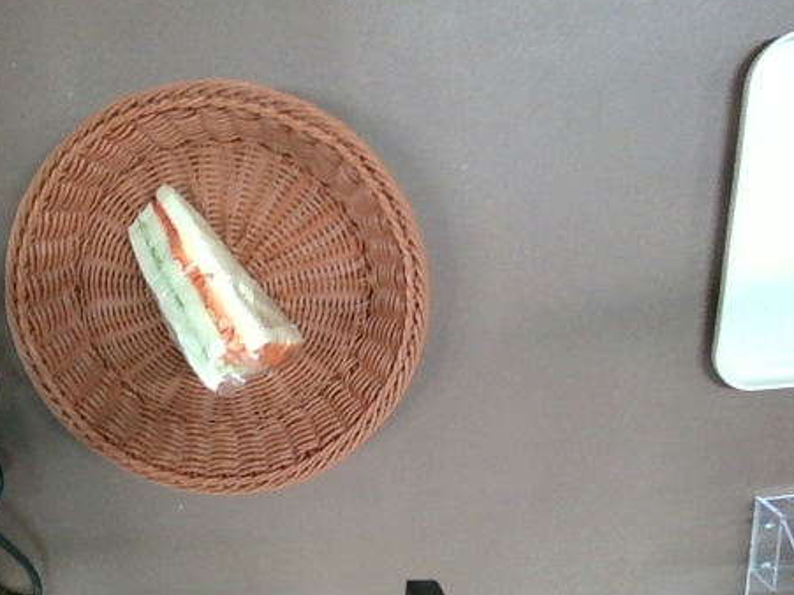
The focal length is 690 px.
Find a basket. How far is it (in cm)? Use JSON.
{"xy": [317, 396], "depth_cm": 53.4}
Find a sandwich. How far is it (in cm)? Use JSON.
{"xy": [208, 287], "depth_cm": 43.0}
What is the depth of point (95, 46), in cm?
47.2
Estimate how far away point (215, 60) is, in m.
0.475
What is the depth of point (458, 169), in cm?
49.9
